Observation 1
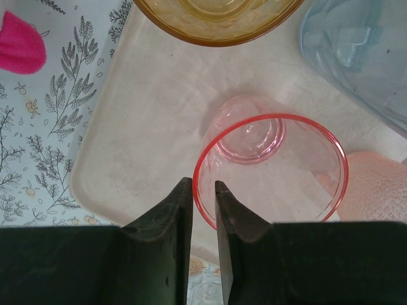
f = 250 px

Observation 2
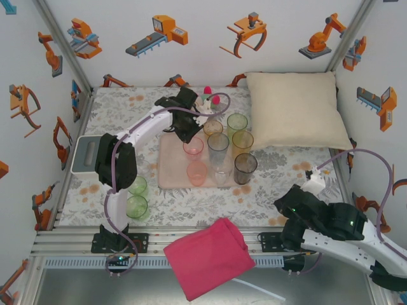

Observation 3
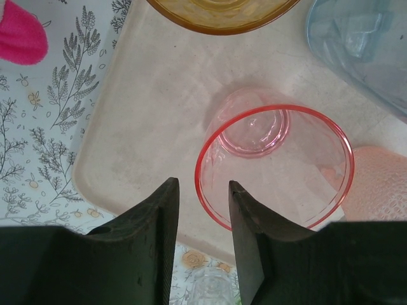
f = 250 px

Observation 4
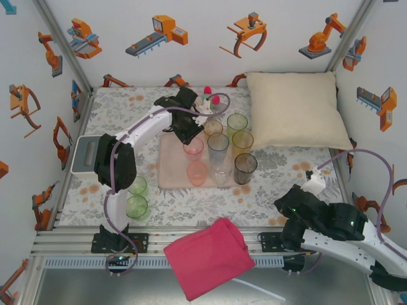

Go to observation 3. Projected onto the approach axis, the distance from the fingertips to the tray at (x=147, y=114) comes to 8 cm.
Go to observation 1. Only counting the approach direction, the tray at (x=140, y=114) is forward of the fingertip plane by 8 cm.
